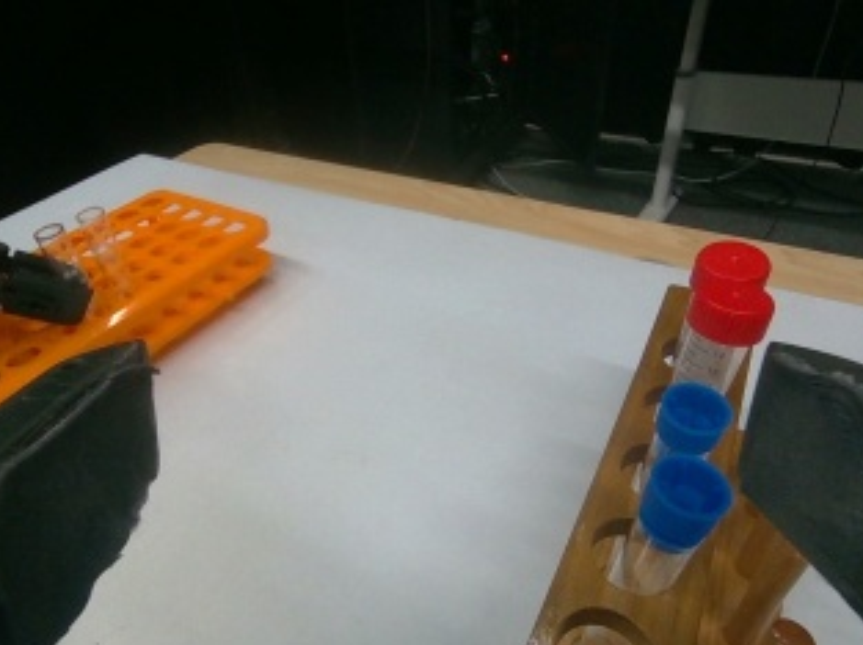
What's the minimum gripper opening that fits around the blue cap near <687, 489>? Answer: Approximately 2.0 centimetres.
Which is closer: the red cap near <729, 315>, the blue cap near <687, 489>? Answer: Closer: the blue cap
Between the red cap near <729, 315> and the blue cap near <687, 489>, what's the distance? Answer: Roughly 5.8 centimetres in a straight line.
